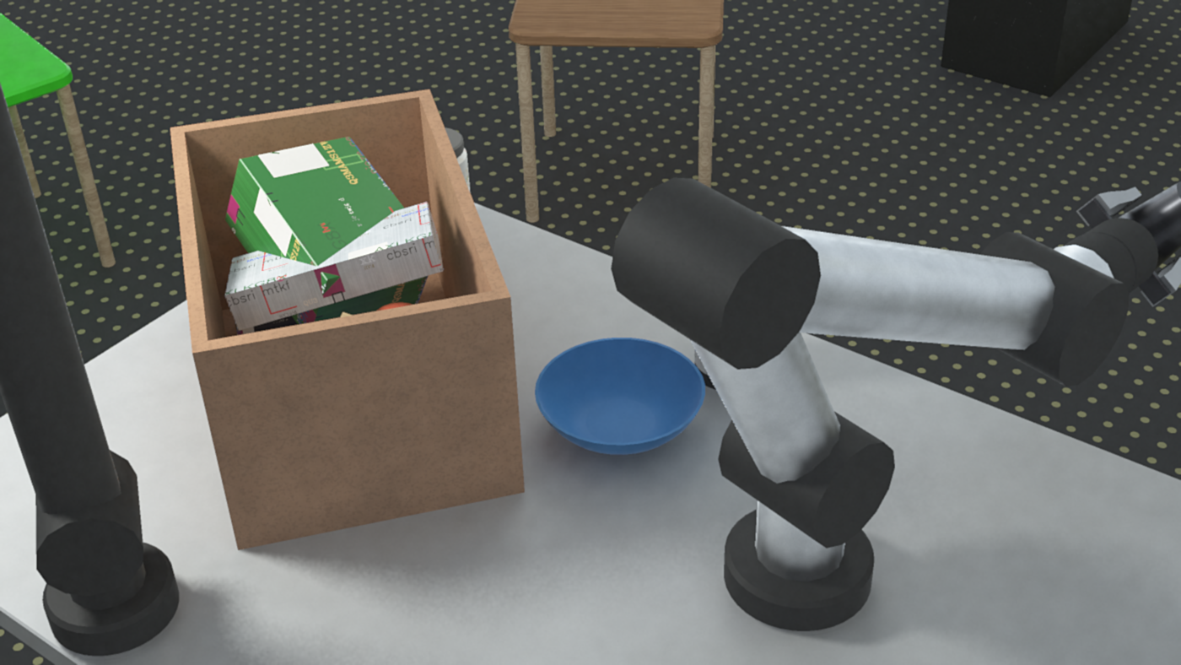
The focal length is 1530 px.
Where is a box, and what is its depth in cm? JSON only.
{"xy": [356, 266], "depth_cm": 134.3}
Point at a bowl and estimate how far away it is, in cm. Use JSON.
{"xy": [620, 394], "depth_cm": 150.3}
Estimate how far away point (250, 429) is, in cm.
127.9
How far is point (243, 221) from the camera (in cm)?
142.8
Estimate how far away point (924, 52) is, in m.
4.001
